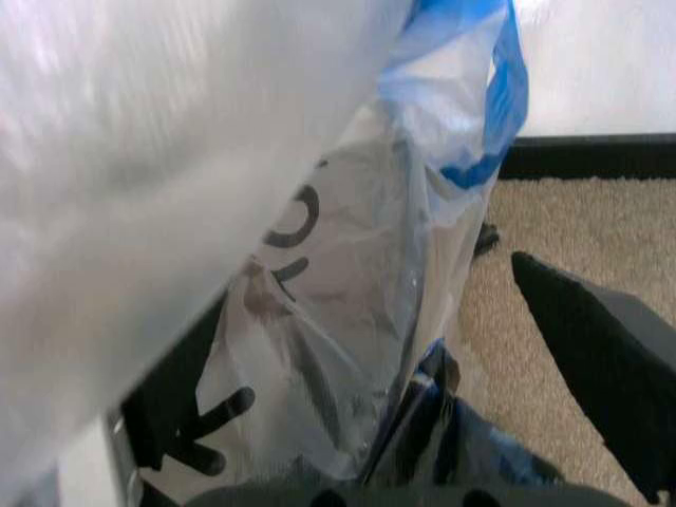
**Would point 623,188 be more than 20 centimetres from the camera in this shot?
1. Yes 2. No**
1

